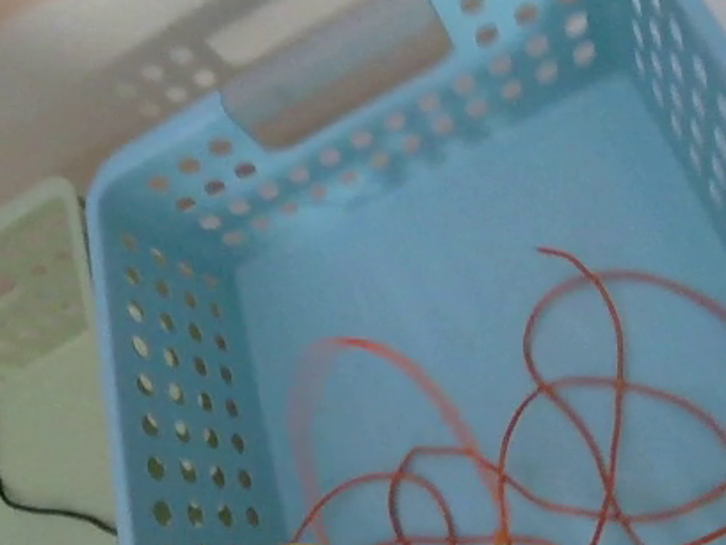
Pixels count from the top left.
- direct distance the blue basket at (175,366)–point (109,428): 1.7 inches
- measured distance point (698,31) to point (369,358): 6.4 inches
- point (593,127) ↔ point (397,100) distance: 3.0 inches
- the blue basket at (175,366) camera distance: 10.3 inches
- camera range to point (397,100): 10.5 inches
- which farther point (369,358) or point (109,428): point (369,358)
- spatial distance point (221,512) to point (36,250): 5.5 inches
